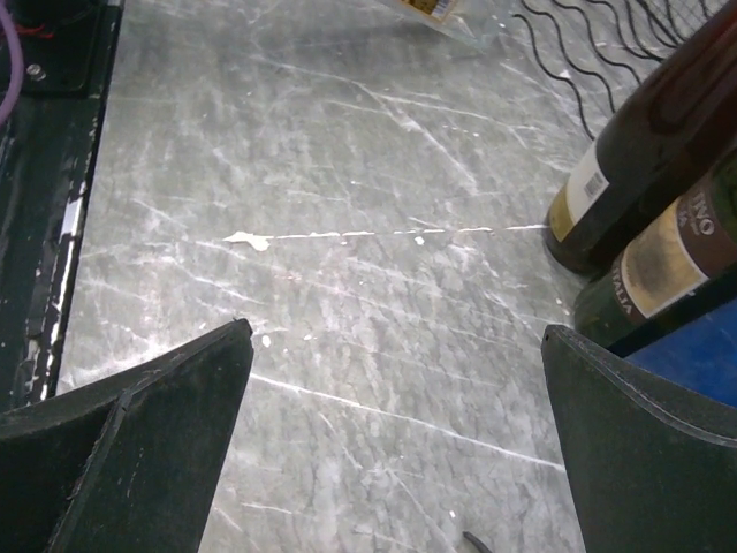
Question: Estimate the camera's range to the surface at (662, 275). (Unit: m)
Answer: Approx. 0.267 m.

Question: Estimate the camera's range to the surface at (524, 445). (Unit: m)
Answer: Approx. 0.341 m.

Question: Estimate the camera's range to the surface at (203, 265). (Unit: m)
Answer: Approx. 0.386 m.

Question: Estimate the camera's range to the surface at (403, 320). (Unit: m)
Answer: Approx. 0.376 m.

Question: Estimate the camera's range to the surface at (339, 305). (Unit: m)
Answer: Approx. 0.378 m.

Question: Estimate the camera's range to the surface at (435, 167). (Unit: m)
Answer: Approx. 0.438 m.

